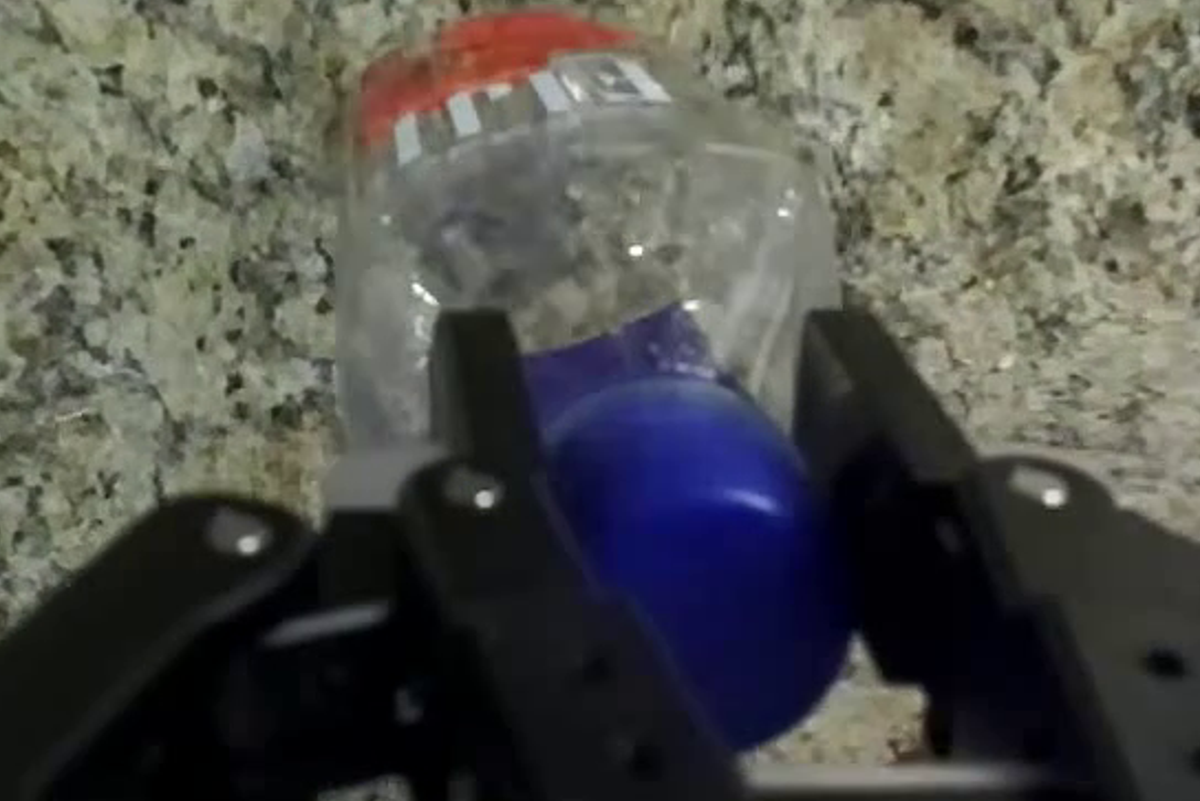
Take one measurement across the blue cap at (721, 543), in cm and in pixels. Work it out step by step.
Real size ≈ 3.3 cm
Endpoints: (605, 390), (828, 683)
Apparent size = √((828 - 605)² + (683 - 390)²) = 368 px
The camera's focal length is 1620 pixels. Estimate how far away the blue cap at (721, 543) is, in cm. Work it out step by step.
Distance from the camera = focal length × real size / apparent size = 1620 × 3.3 / 368 = 14.5 cm
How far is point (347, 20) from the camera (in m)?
0.328
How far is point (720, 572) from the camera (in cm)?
14.3
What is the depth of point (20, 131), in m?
0.335
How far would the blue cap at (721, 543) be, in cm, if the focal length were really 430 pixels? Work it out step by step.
Distance from the camera = focal length × real size / apparent size = 430 × 3.3 / 368 = 3.9 cm
